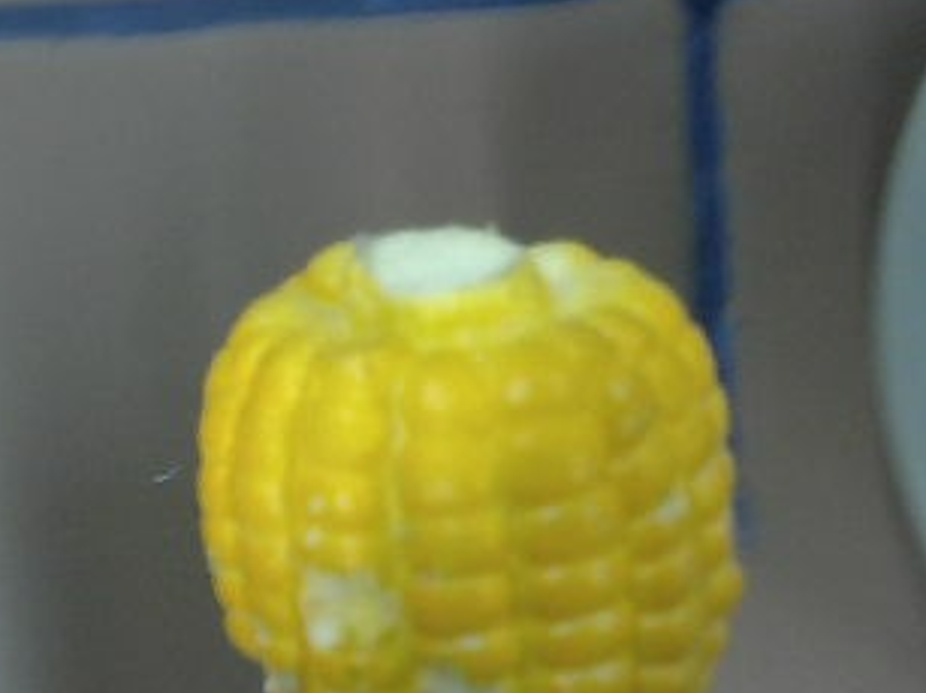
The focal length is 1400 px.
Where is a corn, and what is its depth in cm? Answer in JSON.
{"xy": [466, 465], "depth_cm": 11.2}
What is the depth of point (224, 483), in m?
0.127
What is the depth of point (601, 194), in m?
0.343
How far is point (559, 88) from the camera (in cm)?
34.2
